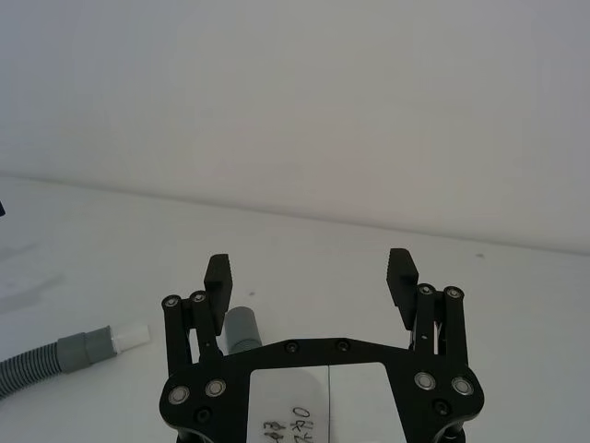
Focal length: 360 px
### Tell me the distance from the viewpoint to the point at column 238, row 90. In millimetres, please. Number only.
421

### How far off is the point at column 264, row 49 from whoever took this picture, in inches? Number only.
15.5

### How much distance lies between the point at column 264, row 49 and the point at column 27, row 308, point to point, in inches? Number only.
13.7

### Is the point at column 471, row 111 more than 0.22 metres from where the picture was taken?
Yes

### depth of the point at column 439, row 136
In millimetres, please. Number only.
394

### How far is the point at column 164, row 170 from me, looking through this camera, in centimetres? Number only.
48.5

